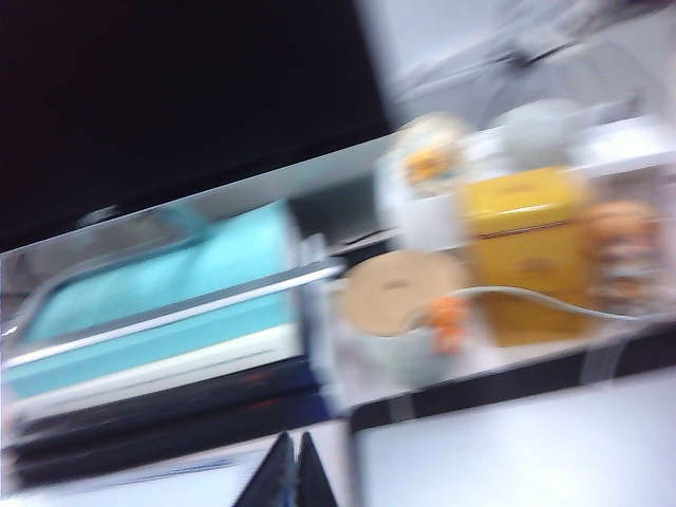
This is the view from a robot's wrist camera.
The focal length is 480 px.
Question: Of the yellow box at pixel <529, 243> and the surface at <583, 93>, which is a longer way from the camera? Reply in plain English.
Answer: The surface at <583, 93>.

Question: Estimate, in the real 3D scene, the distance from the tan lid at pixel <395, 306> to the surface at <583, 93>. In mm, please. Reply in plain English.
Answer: I'd say 415 mm.

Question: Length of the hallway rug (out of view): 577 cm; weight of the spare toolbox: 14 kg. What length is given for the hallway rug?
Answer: The hallway rug is given as 577 cm long.

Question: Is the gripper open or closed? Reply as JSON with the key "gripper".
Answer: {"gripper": "closed"}

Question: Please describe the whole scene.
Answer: A blurry, tilted view shows a cluttered surface below a large dark panel. On the left are turquoise and white items stacked on something dark, and on the right are a yellow container, a round tan lid, small figure-like objects and a pale cable. The dark tips of a gripper show at the bottom edge.

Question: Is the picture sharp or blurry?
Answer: Blurry, as if from motion

